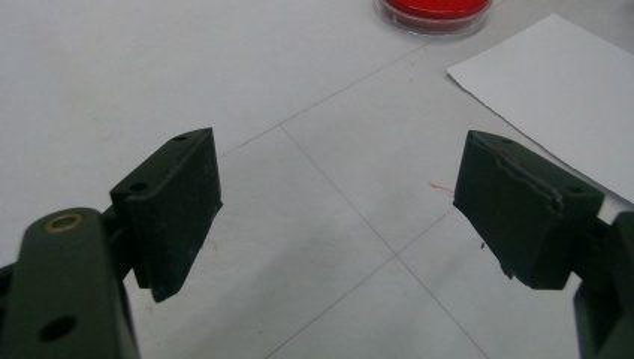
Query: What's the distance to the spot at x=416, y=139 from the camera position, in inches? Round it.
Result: ~7 inches
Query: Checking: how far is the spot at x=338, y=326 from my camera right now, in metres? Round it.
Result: ~0.12 metres
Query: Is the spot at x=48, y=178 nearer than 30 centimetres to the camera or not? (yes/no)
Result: yes
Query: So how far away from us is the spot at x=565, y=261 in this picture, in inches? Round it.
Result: ~3 inches
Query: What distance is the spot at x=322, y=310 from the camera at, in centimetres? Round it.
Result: ~13 centimetres
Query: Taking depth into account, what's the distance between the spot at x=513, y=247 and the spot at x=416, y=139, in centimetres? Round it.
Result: ~10 centimetres
